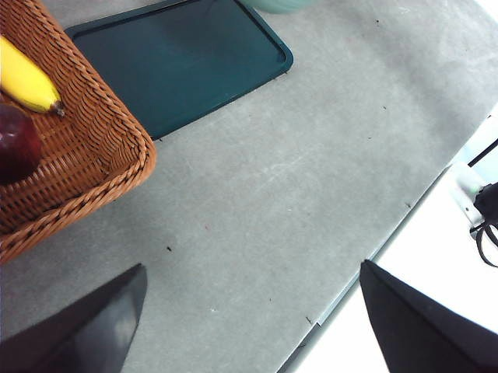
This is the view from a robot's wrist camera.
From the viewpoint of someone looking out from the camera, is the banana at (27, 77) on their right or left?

left

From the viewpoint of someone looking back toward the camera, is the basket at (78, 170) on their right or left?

right

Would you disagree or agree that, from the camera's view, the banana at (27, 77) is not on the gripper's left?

disagree

